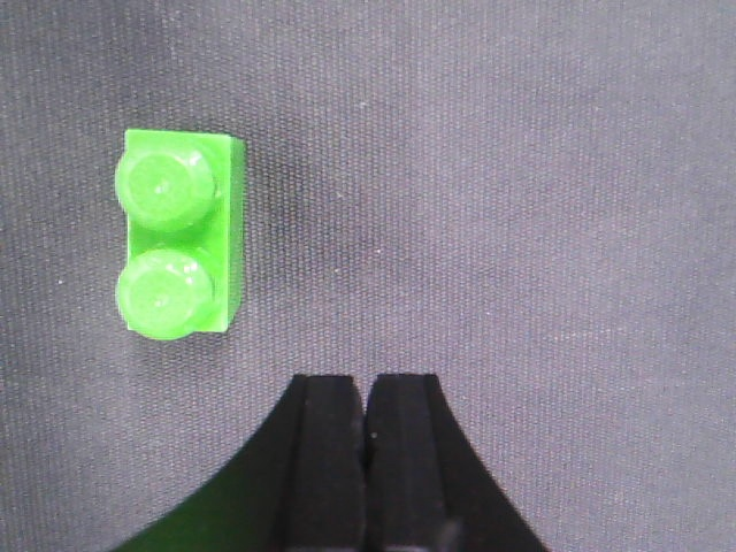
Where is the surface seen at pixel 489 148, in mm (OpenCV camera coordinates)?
(51, -39, 217)

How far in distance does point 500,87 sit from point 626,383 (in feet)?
0.43

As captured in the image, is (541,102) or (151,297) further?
(541,102)

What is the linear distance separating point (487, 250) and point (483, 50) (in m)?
0.07

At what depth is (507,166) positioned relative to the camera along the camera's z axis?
21.9 cm

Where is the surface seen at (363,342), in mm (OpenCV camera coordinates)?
(4, 36, 225)

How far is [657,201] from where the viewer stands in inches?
8.89

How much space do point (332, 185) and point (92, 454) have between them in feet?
0.46

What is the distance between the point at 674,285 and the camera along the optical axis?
0.23 meters

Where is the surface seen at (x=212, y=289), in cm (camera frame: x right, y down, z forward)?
(-4.3, 1.1, 17.2)

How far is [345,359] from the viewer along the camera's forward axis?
22.5 cm

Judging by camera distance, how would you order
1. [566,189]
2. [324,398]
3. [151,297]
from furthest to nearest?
[566,189], [151,297], [324,398]

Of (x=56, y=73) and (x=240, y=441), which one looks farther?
(x=240, y=441)

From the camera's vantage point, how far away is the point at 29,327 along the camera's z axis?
0.21 meters

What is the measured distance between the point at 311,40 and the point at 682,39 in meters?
0.14

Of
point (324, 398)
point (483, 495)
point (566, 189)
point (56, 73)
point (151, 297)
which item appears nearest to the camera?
point (483, 495)

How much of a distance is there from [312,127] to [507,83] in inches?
2.95

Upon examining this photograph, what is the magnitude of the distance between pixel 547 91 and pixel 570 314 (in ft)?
0.29

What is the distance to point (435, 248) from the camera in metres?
0.22

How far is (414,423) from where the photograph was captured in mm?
90

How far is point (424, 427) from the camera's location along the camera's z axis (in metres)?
0.09

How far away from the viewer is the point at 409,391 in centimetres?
10.0
